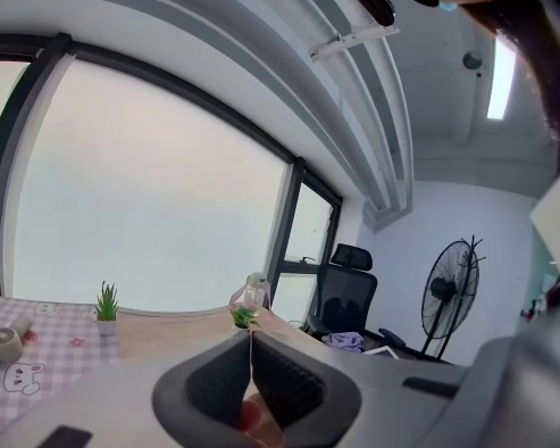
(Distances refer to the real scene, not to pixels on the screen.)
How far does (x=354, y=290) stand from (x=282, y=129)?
4.219 feet

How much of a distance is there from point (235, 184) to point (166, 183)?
0.432m

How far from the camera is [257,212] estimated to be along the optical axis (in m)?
1.225

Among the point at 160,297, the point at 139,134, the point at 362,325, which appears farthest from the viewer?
the point at 362,325

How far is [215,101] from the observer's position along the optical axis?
2.749 ft

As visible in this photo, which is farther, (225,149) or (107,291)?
(225,149)

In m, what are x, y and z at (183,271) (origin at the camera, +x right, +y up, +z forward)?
(-0.534, -0.257, 0.827)

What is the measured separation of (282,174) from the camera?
1396 mm

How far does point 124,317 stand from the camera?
33.0cm

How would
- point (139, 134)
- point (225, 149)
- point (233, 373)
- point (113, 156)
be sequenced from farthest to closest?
1. point (225, 149)
2. point (139, 134)
3. point (113, 156)
4. point (233, 373)

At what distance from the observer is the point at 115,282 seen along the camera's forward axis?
0.552 m

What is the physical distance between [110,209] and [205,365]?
877 mm

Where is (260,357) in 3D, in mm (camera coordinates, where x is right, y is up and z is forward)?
(-9, -79, 83)

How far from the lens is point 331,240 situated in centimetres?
203.2

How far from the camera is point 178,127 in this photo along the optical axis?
0.760 meters

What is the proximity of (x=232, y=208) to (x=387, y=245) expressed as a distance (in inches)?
99.07

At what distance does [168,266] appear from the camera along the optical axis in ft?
2.501

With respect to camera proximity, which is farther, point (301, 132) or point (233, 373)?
point (301, 132)

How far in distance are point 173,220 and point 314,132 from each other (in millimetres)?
995

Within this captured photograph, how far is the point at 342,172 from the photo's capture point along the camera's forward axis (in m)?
1.464

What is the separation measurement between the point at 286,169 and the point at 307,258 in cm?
90.7

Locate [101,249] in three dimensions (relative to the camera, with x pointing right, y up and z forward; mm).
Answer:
(-790, -91, 512)

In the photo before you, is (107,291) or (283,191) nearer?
(107,291)
